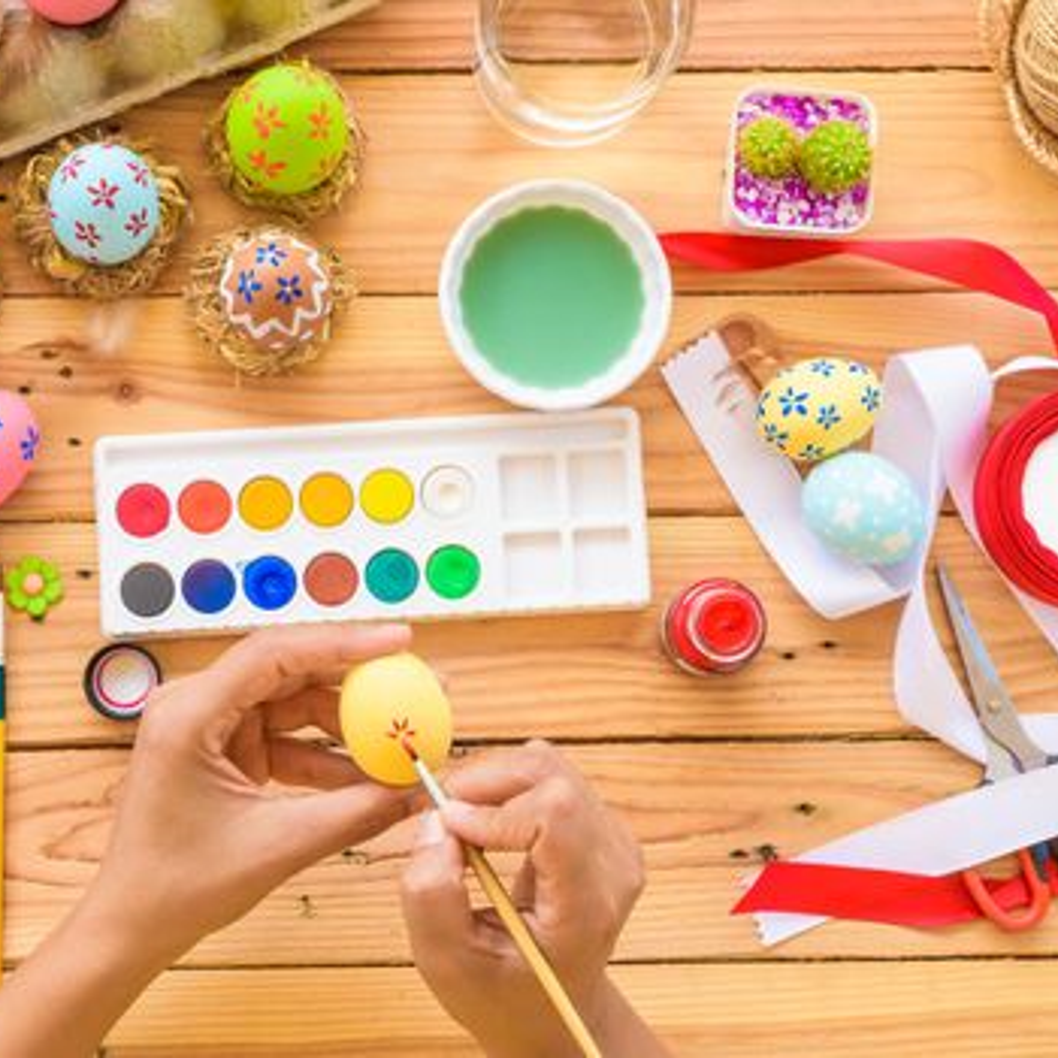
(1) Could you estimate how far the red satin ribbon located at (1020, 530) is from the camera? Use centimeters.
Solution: Looks like 102.6 centimetres.
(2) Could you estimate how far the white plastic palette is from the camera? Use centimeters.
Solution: Looks like 101.8 centimetres.
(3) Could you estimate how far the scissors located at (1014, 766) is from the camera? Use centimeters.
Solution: Looks like 103.4 centimetres.
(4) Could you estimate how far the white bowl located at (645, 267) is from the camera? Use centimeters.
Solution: Looks like 101.9 centimetres.
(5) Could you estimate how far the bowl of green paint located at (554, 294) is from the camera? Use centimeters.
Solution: Looks like 102.2 centimetres.
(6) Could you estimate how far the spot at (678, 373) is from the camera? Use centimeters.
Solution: Looks like 103.5 centimetres.
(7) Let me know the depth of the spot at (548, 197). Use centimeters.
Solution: Its depth is about 101.6 centimetres.
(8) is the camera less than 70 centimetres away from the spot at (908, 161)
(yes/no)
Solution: no
